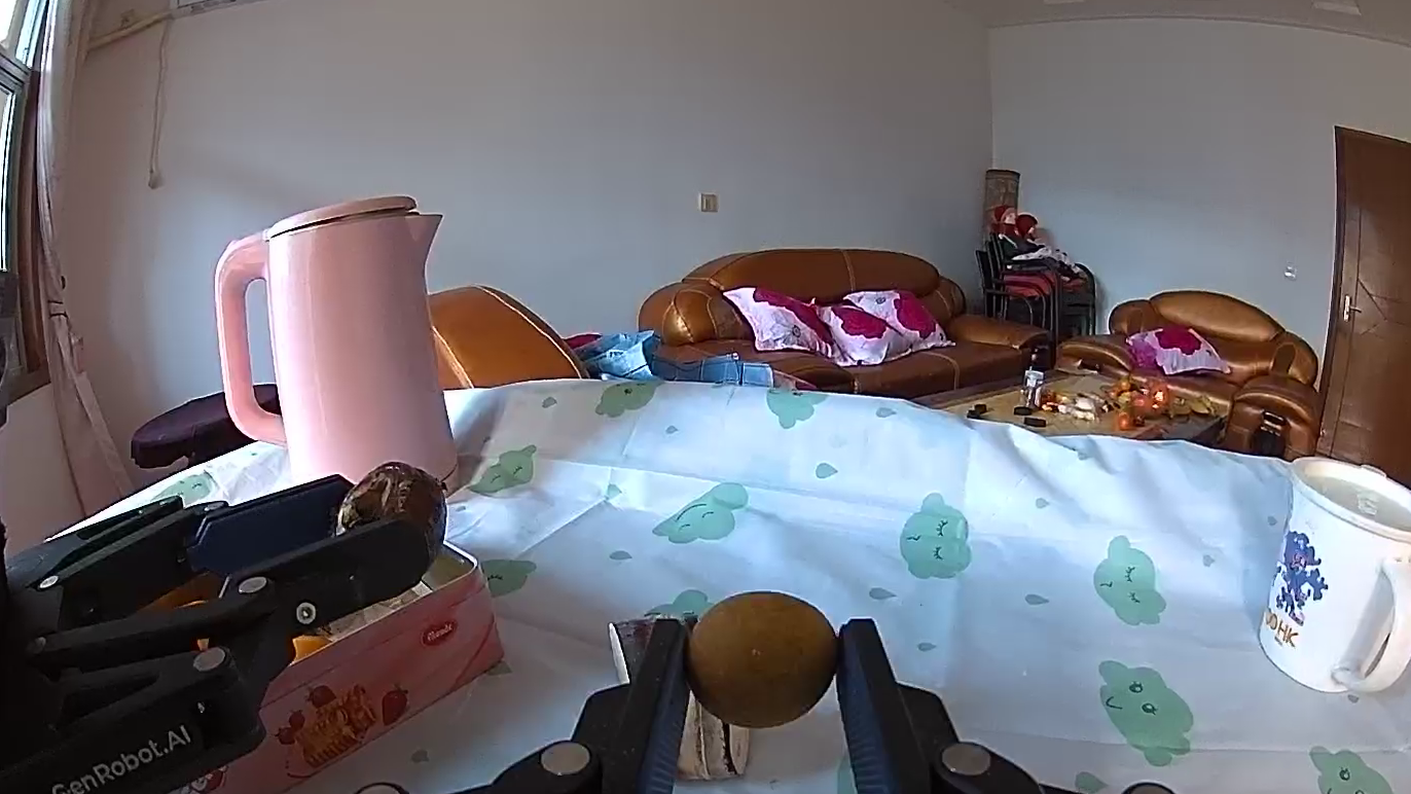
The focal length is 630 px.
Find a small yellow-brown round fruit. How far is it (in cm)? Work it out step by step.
Pixel: (764, 650)
Opposite edges: (762, 591), (762, 727)
Span in the image = 727 - 591 = 136 px
Actual span ≈ 2.5 cm
Depth = focal length * actual span / span in the image = 630 * 2.5 / 136 = 11.6 cm
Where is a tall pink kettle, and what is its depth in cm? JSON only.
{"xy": [341, 269], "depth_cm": 34.0}
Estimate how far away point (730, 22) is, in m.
2.605
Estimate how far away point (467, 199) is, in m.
2.175
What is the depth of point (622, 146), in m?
2.516
